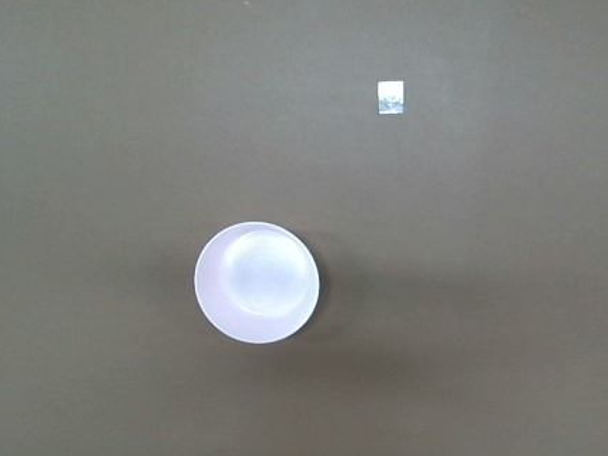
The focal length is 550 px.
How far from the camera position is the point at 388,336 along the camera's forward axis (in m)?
0.568

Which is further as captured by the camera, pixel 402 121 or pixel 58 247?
pixel 58 247

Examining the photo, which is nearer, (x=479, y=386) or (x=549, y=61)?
(x=549, y=61)

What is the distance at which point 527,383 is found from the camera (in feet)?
1.829

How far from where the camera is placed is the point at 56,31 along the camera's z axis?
56.6 cm

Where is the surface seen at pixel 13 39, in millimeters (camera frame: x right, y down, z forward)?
(-280, -181, 571)

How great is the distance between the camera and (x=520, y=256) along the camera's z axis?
54.3 cm

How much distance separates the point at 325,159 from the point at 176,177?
15.2 cm

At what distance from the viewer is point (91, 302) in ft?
1.962

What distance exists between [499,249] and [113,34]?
1.432 feet

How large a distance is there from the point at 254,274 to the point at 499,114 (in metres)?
0.295

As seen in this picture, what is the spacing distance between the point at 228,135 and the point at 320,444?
1.138ft

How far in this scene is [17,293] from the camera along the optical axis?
605 millimetres

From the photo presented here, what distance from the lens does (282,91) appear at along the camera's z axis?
549mm

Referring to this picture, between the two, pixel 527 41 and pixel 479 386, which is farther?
pixel 479 386

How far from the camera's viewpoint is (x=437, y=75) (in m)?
0.531

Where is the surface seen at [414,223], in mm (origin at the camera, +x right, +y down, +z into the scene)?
(114, -4, 551)

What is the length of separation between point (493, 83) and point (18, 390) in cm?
60.2

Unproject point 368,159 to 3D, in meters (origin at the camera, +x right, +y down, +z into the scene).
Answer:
(0.065, -0.068, 0.548)

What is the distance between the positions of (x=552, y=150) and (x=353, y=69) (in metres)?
0.213

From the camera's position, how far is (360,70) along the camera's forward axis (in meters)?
0.539
